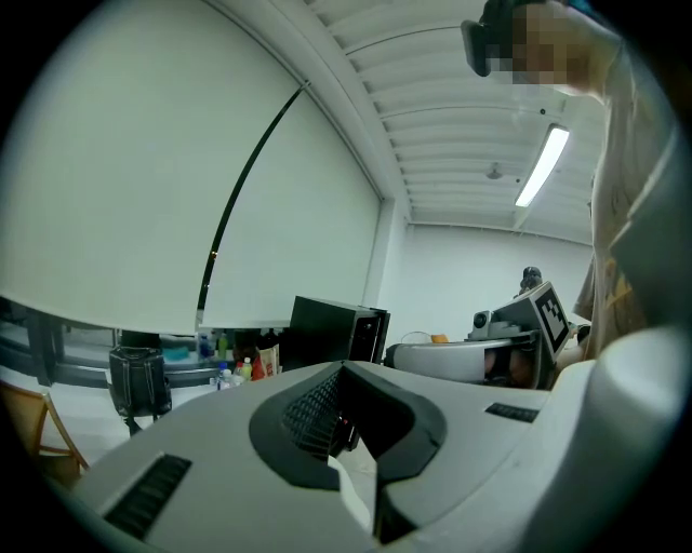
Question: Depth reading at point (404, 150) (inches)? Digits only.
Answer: 64.1

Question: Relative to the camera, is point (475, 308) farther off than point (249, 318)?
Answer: yes

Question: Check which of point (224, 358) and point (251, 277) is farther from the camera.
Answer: point (224, 358)

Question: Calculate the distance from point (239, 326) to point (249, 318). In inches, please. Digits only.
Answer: 2.8

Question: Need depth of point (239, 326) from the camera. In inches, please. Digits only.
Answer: 30.8

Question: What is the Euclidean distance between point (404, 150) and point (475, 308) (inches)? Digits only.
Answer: 102.4

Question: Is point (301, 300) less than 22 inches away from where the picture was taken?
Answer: no

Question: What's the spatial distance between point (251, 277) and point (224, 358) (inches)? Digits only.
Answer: 29.4

